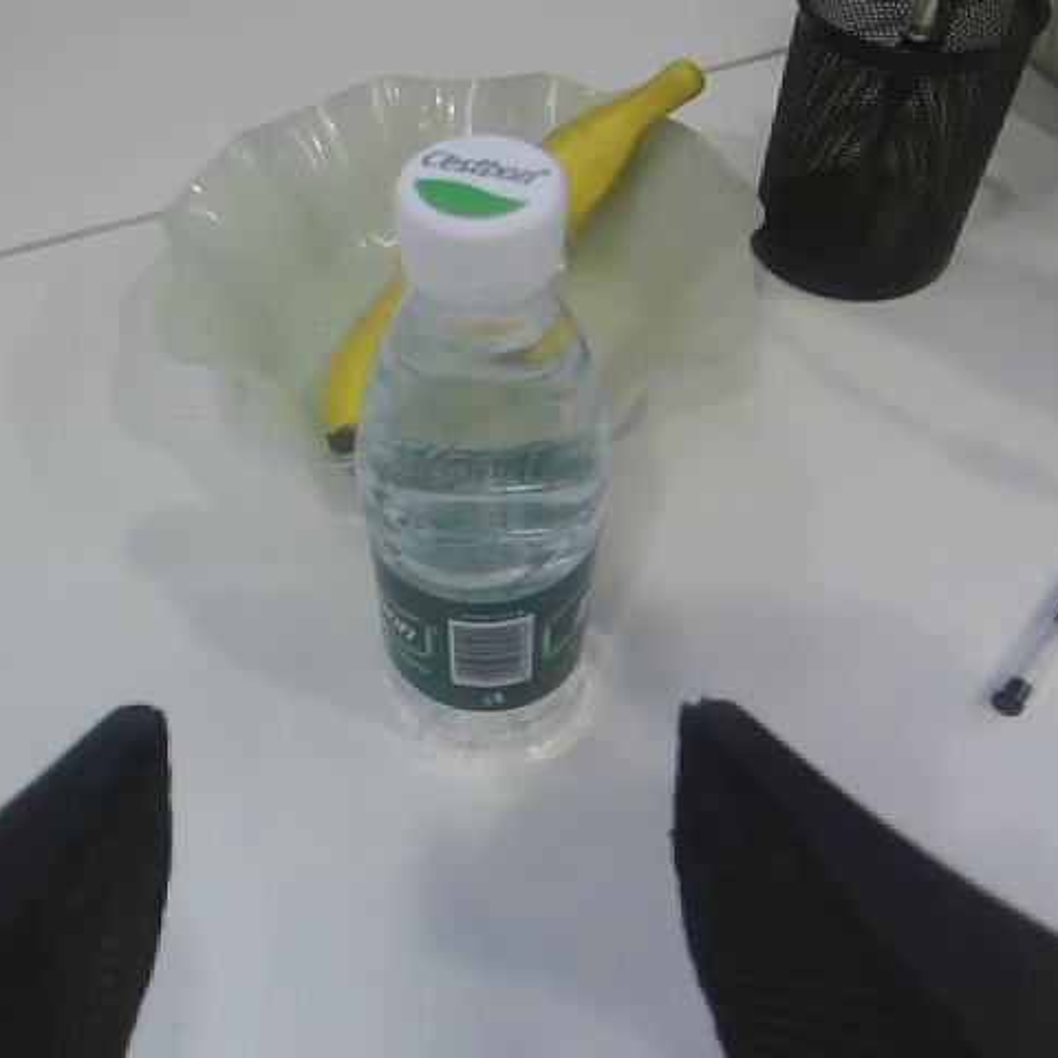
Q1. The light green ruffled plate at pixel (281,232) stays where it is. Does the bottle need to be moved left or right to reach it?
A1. left

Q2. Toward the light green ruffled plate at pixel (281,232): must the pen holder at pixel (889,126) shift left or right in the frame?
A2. left

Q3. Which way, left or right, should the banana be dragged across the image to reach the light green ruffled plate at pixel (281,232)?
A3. left

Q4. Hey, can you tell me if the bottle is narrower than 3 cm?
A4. no

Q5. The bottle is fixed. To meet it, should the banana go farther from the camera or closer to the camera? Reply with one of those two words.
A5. closer

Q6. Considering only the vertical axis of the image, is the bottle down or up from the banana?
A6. down

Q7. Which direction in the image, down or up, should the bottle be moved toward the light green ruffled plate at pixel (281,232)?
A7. up

